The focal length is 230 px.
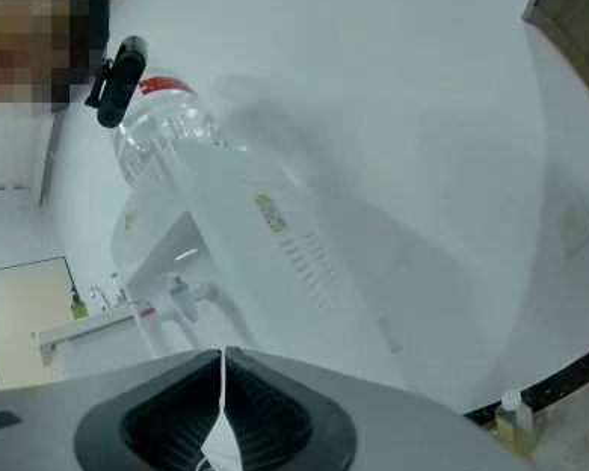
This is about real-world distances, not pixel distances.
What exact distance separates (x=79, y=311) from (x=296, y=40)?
1169mm

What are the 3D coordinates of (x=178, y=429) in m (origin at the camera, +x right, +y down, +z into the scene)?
(-0.039, 0.076, 0.064)

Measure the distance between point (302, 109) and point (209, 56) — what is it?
0.405 metres

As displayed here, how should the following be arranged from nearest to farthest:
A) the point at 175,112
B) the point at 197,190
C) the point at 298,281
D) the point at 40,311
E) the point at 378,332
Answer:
the point at 197,190
the point at 298,281
the point at 175,112
the point at 378,332
the point at 40,311

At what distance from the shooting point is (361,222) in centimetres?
50.5

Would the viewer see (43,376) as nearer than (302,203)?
No

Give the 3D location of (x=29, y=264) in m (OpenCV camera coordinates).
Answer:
(-2.508, 0.311, 1.241)

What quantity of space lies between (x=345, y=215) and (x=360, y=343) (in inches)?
10.29

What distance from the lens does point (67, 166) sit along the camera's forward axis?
1216 millimetres

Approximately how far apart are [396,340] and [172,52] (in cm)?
116.1

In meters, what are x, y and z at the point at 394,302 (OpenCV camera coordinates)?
(0.219, 0.141, 0.491)

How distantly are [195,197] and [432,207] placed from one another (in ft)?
1.441

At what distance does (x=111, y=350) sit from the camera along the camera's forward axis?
541mm

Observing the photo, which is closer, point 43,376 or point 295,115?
point 295,115

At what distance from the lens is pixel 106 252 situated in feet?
3.105

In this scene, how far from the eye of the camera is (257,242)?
11.20 inches

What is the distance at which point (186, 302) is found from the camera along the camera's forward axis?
0.247 m

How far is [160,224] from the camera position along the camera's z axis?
260 mm

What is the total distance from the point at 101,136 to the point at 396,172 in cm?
139.2

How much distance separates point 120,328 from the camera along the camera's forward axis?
0.597m

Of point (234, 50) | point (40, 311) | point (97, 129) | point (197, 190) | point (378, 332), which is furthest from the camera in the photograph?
point (40, 311)

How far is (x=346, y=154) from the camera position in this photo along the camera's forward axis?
0.498 m
